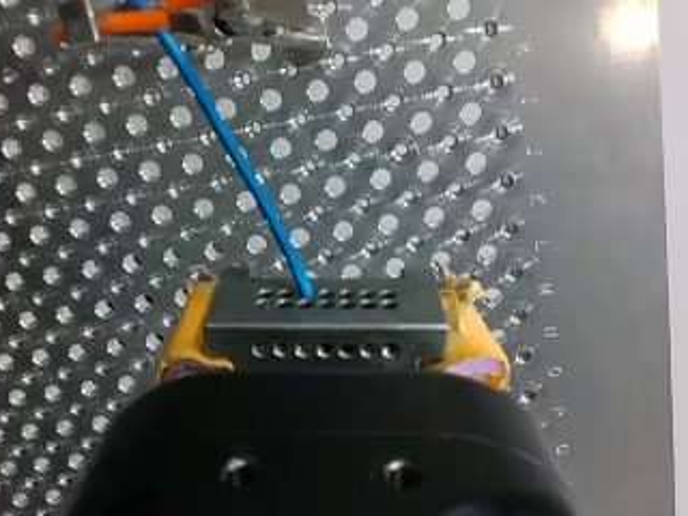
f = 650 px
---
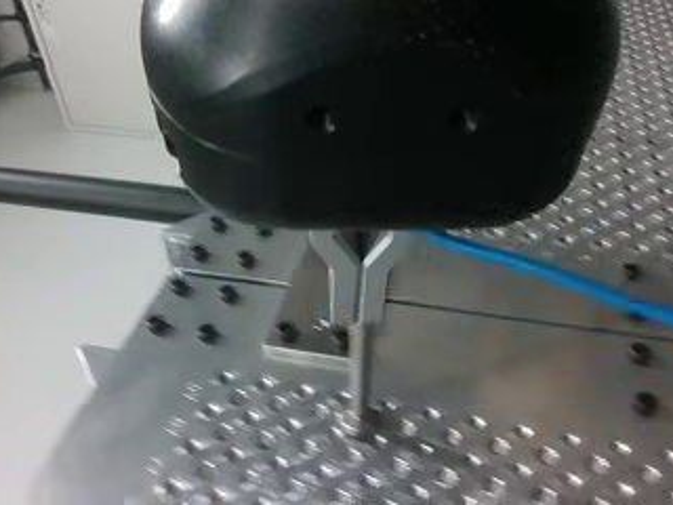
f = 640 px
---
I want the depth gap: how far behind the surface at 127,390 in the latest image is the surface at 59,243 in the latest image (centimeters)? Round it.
119 centimetres
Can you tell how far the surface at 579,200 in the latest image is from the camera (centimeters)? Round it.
41 centimetres
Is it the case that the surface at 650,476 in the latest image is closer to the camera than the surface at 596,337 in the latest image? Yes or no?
Yes
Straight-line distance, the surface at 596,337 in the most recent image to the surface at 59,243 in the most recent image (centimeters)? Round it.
142 centimetres
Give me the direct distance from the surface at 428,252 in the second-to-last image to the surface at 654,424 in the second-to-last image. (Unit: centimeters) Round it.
15 centimetres
